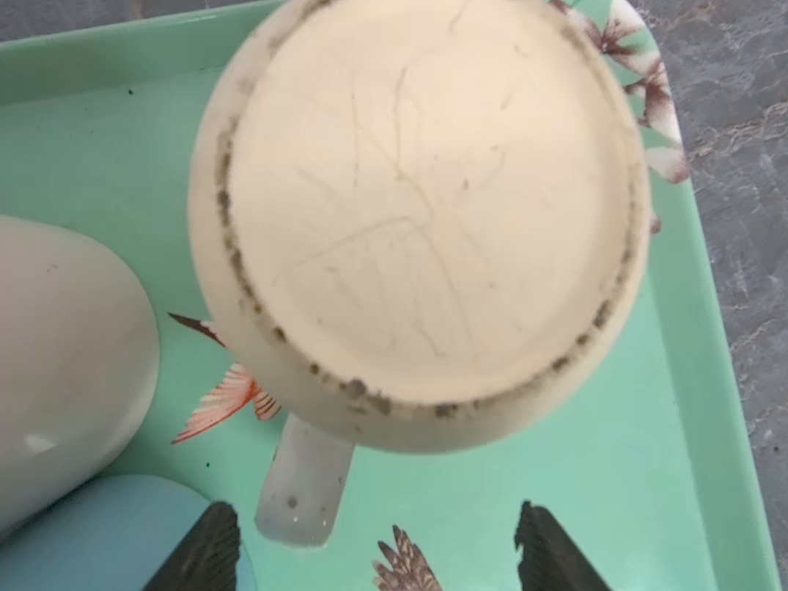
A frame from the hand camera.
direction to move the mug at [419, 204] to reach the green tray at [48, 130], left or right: left
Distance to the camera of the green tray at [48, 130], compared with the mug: farther.
